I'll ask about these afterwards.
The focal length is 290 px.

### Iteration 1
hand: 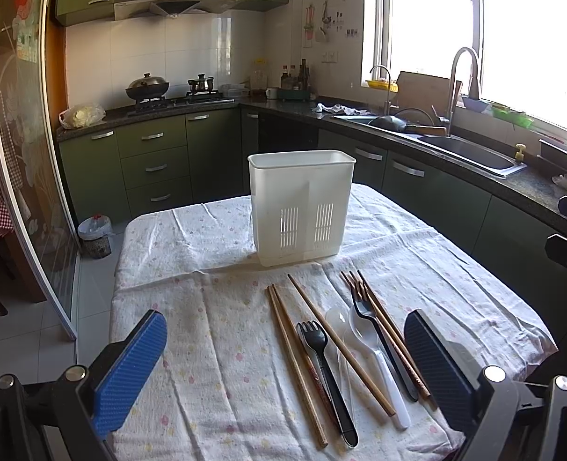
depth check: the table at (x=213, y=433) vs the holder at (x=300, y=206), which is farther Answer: the holder

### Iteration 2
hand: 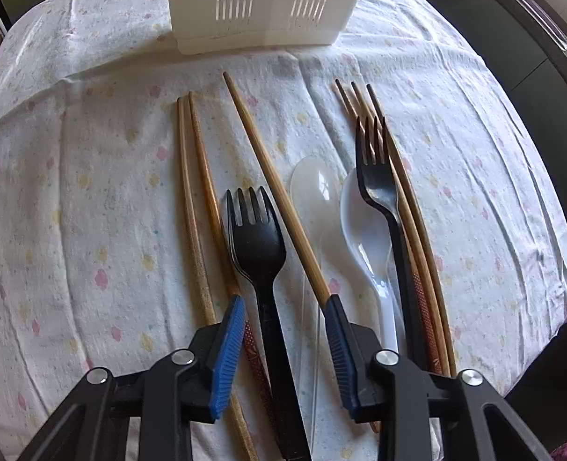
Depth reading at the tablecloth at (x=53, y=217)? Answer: That's 13.5 centimetres.
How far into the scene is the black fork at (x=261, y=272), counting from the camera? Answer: Close to 14.0 centimetres.
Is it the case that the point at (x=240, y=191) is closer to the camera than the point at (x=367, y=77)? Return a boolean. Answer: True
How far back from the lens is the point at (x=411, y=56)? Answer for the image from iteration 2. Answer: Around 22.1 centimetres.
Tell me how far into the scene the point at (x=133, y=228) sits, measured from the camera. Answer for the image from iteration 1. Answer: Depth: 53.3 centimetres.

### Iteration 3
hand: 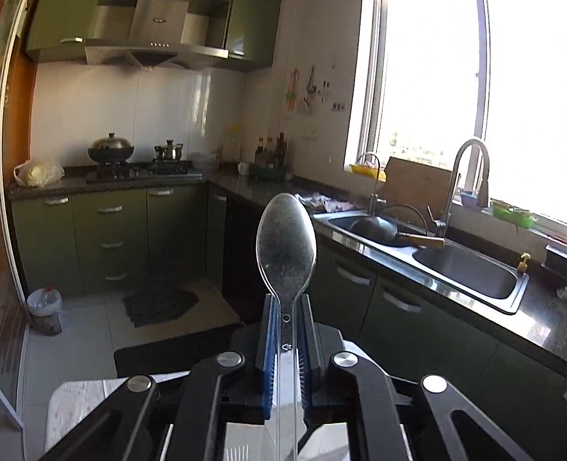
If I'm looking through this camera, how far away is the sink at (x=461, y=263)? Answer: 95.1 centimetres or so.
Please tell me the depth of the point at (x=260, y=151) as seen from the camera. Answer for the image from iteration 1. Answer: 180.8 centimetres, roughly.
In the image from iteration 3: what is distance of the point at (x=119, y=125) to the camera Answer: The point at (x=119, y=125) sits about 178.3 centimetres away.
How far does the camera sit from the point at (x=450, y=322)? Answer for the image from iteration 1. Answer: I'd say 33.2 centimetres.
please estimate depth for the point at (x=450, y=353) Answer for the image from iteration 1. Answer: Roughly 7.3 centimetres from the viewpoint.
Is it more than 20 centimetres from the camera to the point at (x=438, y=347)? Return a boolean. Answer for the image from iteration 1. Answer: False
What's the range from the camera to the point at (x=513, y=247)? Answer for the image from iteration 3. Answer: I'd estimate 87.4 centimetres.
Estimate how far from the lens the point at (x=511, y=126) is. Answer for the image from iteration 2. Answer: It's 23.8 centimetres away.
